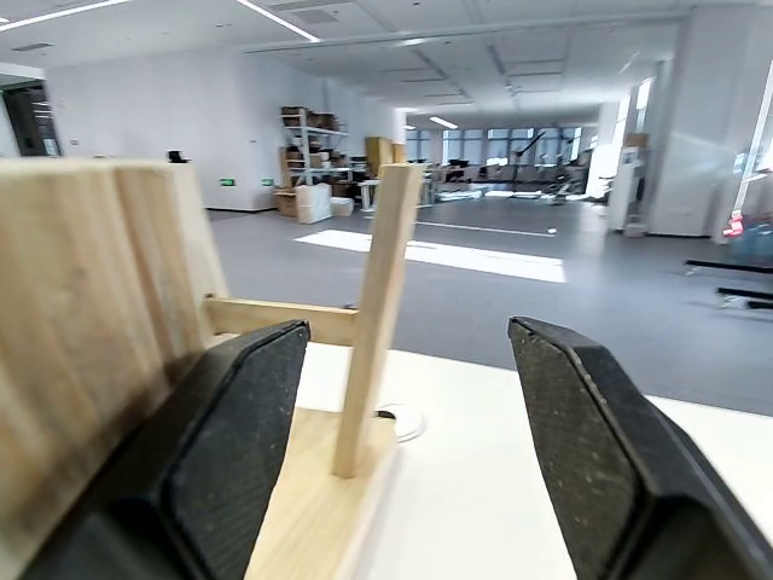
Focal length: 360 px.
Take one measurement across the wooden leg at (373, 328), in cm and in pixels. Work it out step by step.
Physical span ≈ 22.4 cm
Opposite edges: (346, 478), (404, 164)
Span in pixels = √((404 − 346)² + (478 − 164)²) = 319 px
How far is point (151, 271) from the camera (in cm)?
7.3
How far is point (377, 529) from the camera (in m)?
0.25
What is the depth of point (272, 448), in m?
0.08
